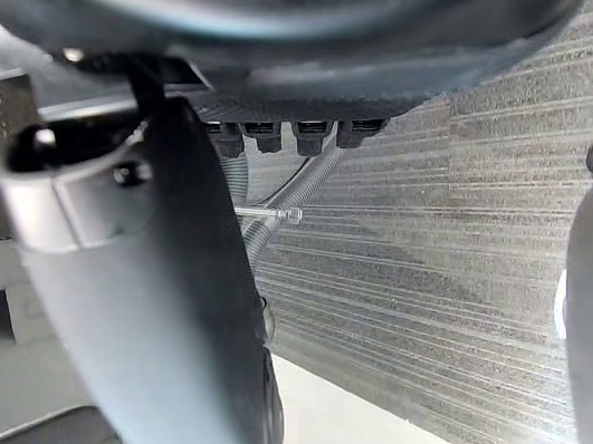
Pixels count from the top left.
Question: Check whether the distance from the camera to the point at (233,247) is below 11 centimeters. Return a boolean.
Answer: True

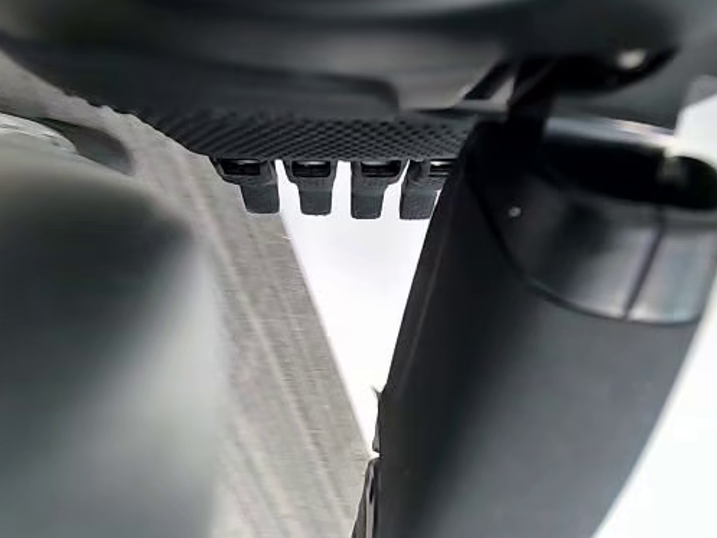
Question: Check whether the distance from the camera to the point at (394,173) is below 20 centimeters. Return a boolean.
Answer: True

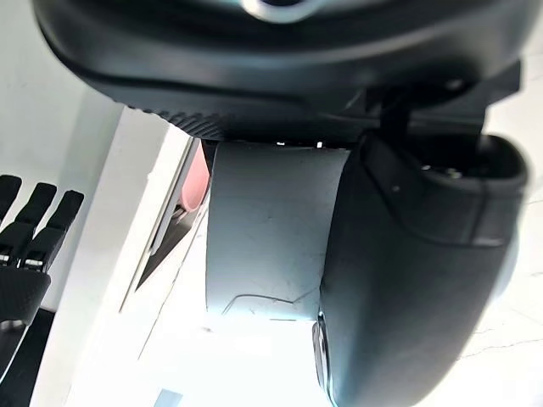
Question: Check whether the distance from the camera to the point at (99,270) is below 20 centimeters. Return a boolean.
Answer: False

